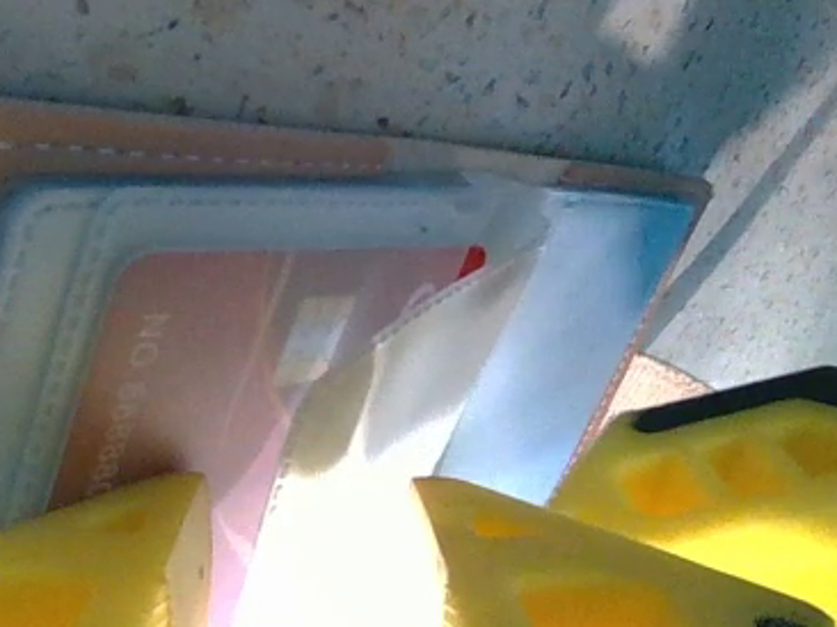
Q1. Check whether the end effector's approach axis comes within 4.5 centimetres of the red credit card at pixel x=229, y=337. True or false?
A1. True

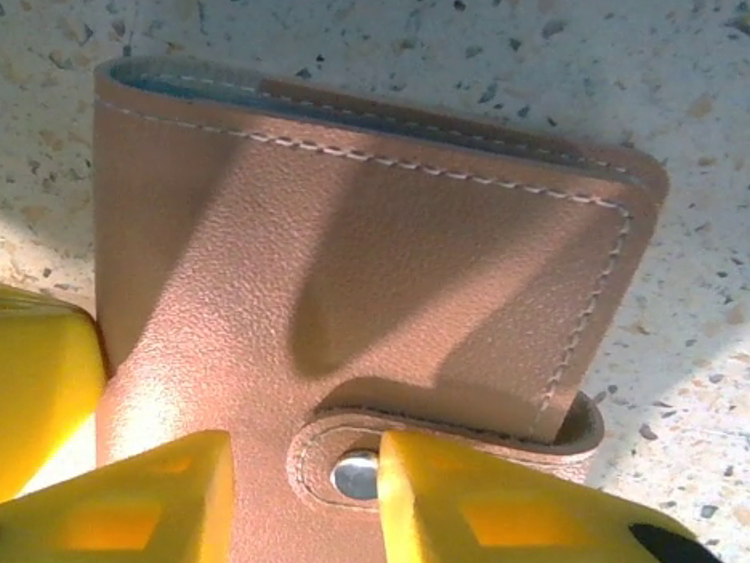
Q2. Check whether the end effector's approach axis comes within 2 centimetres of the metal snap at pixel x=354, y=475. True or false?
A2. True

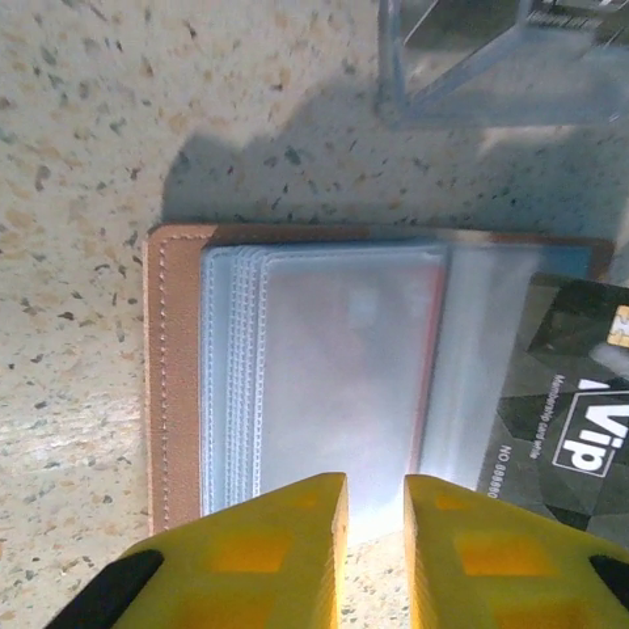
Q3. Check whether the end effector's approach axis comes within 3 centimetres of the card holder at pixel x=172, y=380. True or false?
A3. False

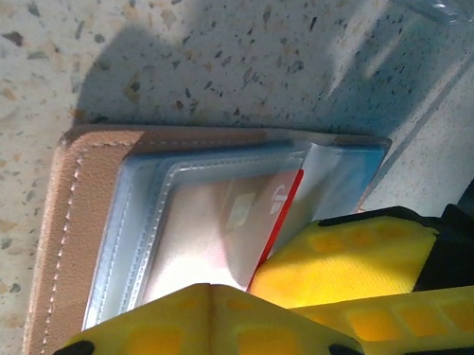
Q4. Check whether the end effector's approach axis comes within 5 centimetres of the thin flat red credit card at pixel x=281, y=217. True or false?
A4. True

